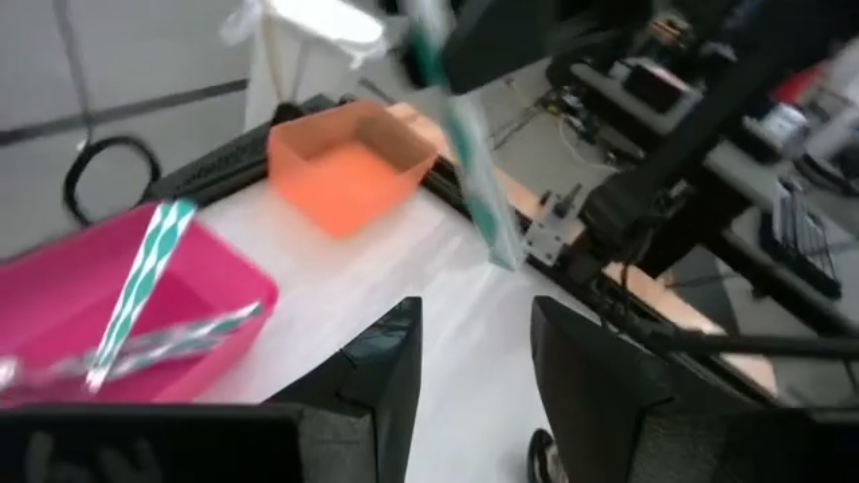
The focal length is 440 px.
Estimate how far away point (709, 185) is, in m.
0.810
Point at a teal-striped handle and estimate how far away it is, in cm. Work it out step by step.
Pixel: (175, 213)
Edges: (86, 387), (180, 200)
Size in pixels = √((180 − 86)² + (387 − 200)²) = 209 px
True size ≈ 13.6 cm
Distance = focal length × true size / size in pixels = 440 × 13.6 / 209 = 28.6 cm
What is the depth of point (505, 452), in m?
0.384
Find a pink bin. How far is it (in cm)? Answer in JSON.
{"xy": [61, 282], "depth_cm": 29.9}
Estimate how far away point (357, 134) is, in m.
0.600
